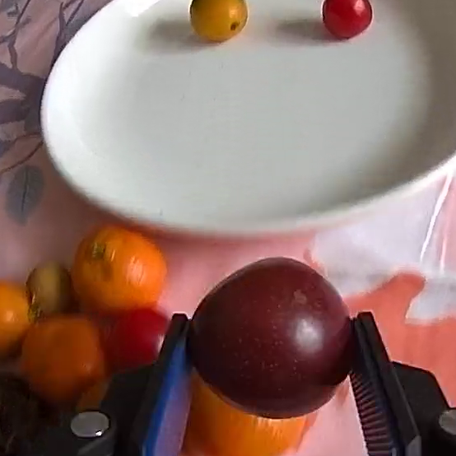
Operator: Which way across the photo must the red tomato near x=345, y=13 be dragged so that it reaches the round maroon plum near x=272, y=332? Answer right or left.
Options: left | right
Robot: left
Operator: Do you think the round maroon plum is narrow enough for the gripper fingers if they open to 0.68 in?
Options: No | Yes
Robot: No
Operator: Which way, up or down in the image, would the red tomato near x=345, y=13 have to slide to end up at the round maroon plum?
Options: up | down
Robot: down
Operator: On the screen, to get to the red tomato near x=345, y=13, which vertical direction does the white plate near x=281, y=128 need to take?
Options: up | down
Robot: up
